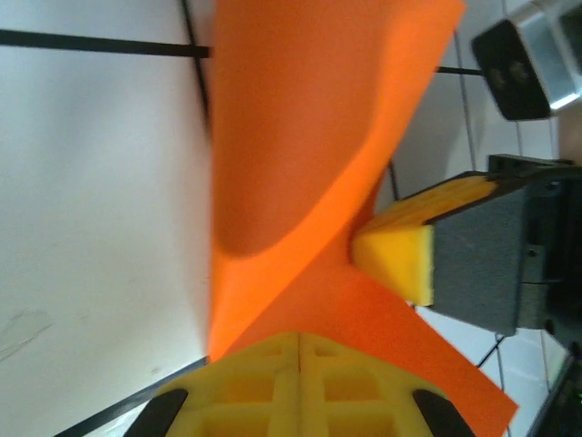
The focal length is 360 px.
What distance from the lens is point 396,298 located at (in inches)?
6.32

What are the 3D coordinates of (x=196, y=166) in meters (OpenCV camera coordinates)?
(-0.030, -0.018, 0.117)

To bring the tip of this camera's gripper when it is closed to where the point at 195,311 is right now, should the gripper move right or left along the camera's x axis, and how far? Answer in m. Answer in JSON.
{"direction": "left", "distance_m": 0.032}

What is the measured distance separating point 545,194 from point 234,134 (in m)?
0.113

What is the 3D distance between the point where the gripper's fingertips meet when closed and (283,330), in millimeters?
45

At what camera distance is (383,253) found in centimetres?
14.8

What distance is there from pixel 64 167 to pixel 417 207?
0.131 m

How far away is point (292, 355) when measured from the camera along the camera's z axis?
3.04 inches

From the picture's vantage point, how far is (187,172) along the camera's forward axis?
115mm

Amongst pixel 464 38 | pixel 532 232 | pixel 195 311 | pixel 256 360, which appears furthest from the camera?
pixel 464 38

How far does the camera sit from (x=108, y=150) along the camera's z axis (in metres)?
0.100

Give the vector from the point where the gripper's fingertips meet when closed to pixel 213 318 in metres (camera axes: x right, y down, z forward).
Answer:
(-0.026, -0.002, 0.024)

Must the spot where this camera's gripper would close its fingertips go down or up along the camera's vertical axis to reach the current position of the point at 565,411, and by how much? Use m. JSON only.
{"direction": "down", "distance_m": 0.153}

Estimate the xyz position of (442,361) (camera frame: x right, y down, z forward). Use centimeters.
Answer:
(6.1, 5.6, 14.3)

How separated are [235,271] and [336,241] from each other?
5.3cm

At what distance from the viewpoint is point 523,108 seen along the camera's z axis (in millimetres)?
149

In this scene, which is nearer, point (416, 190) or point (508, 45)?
point (508, 45)

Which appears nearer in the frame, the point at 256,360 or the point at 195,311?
the point at 256,360

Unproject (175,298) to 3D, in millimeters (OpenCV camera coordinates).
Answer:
(-35, 24, 111)

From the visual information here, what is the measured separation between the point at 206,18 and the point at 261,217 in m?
0.070

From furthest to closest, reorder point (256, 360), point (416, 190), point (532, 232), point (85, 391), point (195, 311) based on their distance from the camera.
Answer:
point (416, 190) → point (532, 232) → point (195, 311) → point (85, 391) → point (256, 360)

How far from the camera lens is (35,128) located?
8.9 cm

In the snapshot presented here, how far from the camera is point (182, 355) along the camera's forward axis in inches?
4.42

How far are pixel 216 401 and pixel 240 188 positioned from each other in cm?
7.3

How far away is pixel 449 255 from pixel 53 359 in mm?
129

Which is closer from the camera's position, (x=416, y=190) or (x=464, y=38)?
(x=416, y=190)

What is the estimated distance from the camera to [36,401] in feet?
0.289
